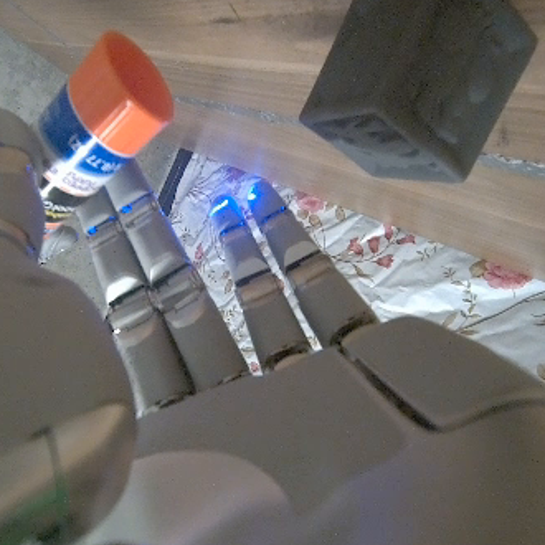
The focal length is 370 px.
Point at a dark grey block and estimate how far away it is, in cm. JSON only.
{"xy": [417, 71], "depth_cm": 12.8}
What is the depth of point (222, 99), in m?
0.39
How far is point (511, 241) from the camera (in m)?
0.34
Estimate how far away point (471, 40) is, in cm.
13.0
